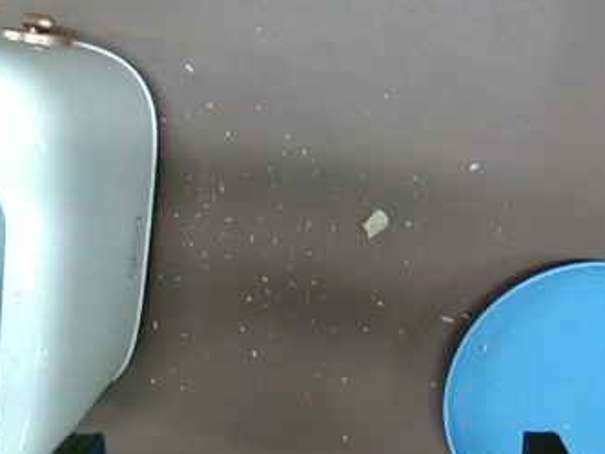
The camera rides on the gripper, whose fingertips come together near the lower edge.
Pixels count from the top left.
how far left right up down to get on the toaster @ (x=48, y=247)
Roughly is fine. 13cm left, 2cm up
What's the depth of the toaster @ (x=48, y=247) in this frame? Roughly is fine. 31cm
